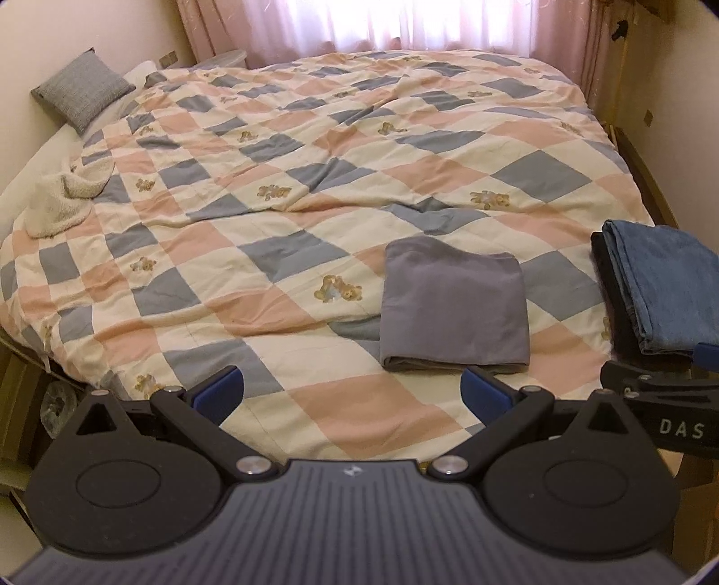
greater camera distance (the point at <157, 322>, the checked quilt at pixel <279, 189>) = the checked quilt at pixel <279, 189>
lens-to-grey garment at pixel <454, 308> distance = 18.7 inches
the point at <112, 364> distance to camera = 20.3 inches
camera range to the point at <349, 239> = 24.1 inches
